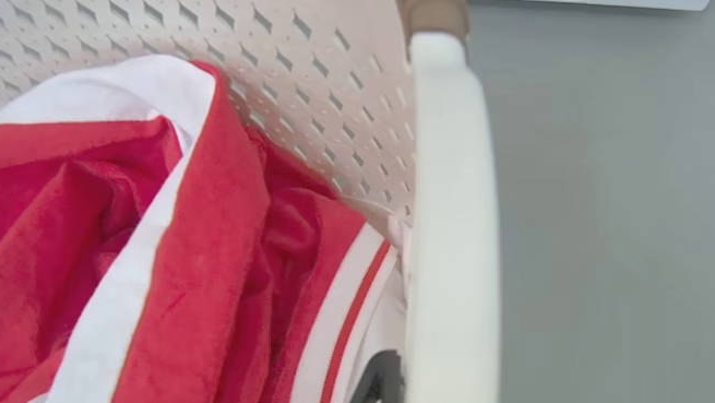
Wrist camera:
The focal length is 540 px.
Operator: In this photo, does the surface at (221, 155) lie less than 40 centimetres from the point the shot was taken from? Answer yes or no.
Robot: Yes
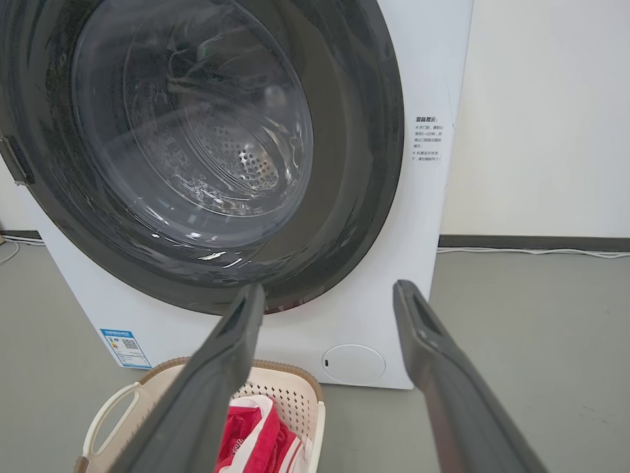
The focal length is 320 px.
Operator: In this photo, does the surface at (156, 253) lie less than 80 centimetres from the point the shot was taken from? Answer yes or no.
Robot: Yes
